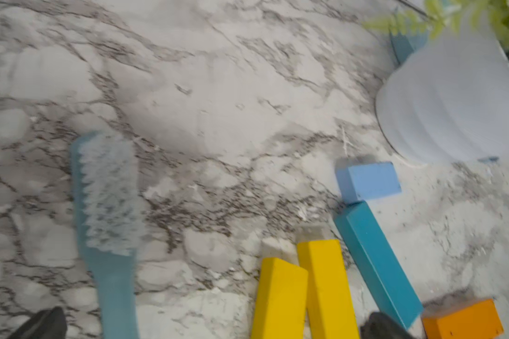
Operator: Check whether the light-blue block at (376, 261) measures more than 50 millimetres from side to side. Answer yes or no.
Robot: no
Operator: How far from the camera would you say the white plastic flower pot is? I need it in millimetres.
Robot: 252 millimetres
